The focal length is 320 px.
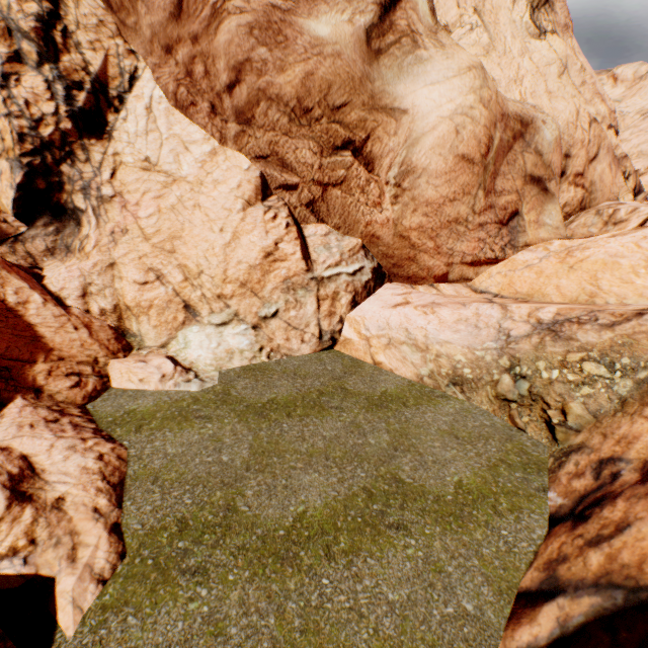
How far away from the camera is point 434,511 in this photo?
549 centimetres

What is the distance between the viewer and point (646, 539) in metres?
3.73

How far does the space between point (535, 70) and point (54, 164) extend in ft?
61.7

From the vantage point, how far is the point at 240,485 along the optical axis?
18.0 feet

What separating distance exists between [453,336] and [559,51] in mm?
15398

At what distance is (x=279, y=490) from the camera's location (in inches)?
217

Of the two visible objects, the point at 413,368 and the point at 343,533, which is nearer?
the point at 343,533

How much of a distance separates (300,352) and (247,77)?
8874 mm

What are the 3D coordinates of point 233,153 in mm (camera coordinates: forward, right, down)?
(11297, -3160, -5949)

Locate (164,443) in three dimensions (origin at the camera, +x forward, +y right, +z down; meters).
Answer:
(6.10, -3.00, 2.26)

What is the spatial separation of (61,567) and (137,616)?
1163 millimetres

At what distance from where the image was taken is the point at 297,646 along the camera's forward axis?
368 centimetres

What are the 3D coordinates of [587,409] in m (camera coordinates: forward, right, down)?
(6.56, 5.34, 1.73)

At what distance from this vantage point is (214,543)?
15.0 feet

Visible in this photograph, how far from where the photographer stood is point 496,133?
10.8 m

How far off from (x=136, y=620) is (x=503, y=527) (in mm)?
5310

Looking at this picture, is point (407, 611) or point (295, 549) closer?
point (407, 611)

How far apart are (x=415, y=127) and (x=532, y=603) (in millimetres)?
11838

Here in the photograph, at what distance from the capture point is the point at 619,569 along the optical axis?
3658 millimetres

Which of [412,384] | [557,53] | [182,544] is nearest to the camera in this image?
[182,544]

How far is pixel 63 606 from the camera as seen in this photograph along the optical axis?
369 centimetres

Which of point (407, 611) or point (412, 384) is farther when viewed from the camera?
point (412, 384)

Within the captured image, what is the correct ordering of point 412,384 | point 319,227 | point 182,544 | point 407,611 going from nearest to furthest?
point 407,611, point 182,544, point 412,384, point 319,227
